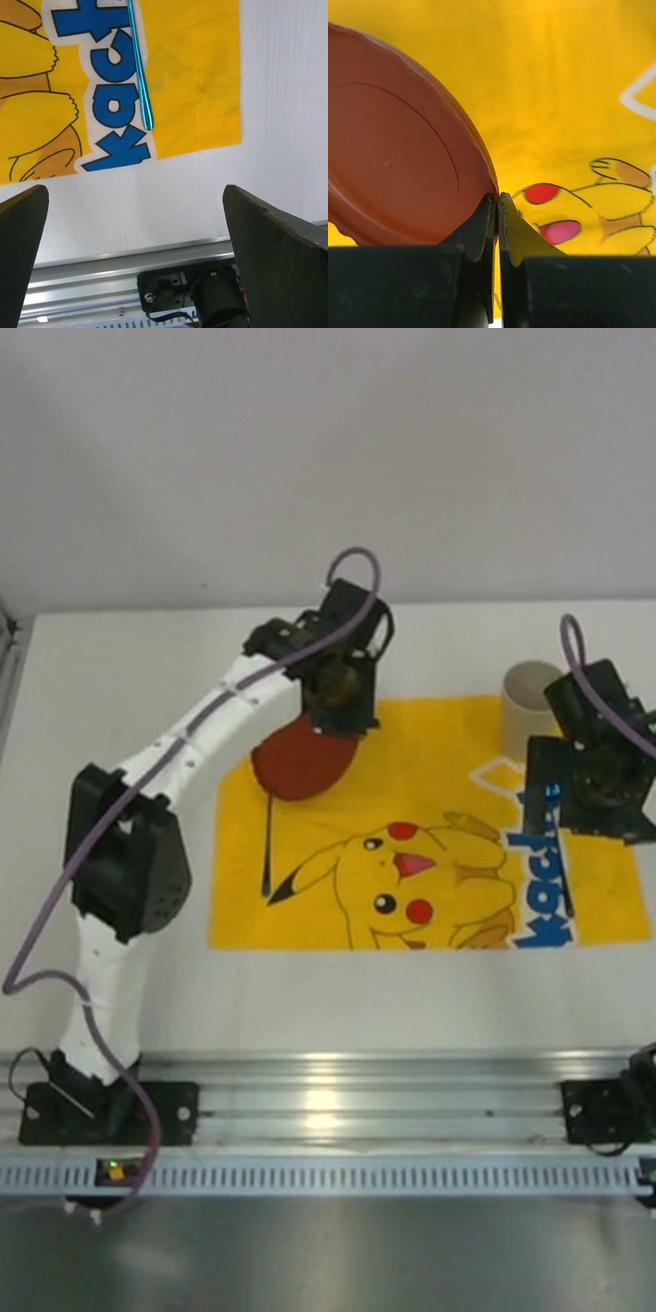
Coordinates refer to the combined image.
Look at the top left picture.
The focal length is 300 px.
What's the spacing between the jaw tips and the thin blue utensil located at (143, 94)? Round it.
Roughly 6in.
